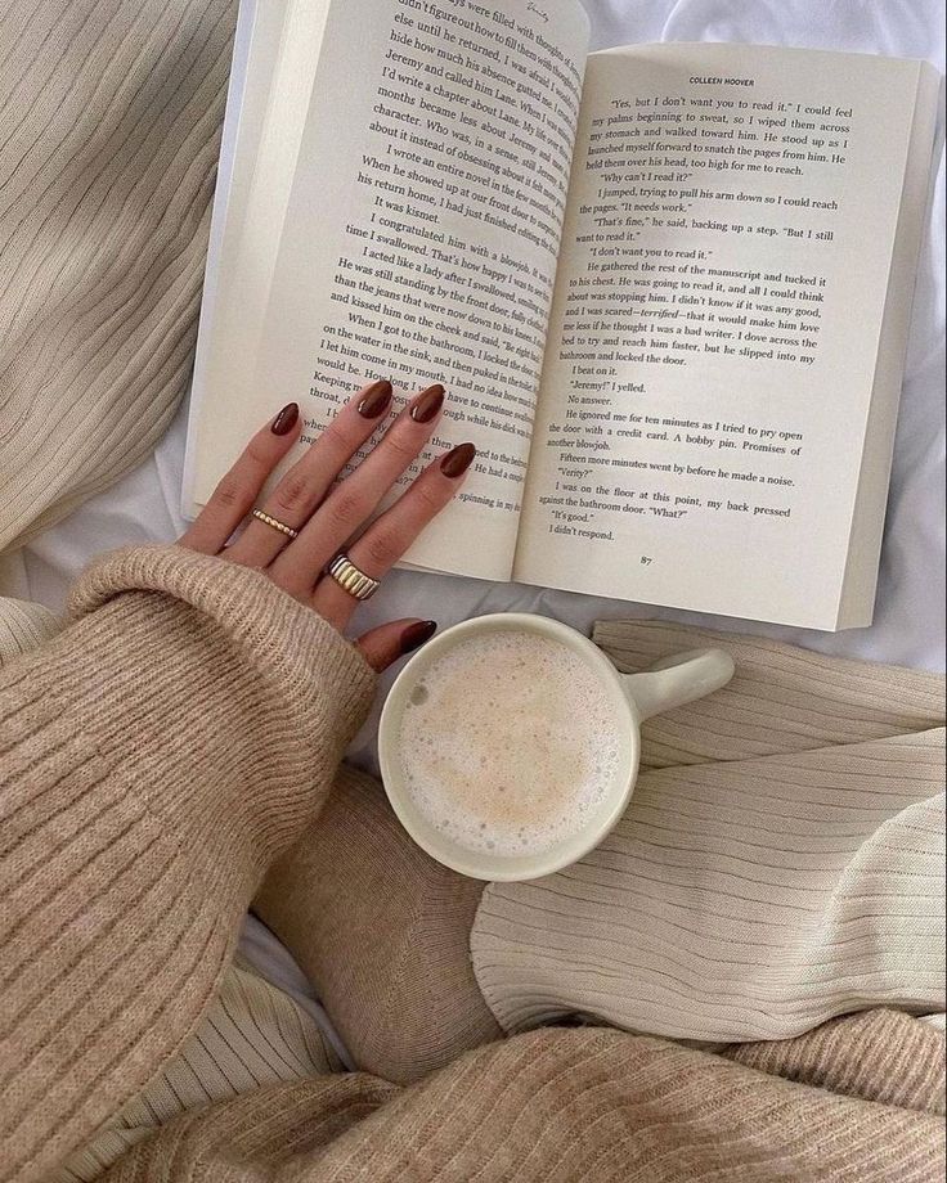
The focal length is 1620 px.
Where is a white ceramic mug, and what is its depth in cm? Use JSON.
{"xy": [623, 698], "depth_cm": 53.9}
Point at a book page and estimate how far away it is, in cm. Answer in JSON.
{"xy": [716, 328], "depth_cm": 56.9}
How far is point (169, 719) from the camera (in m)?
0.56
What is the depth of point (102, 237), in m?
0.59
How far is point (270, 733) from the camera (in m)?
0.57
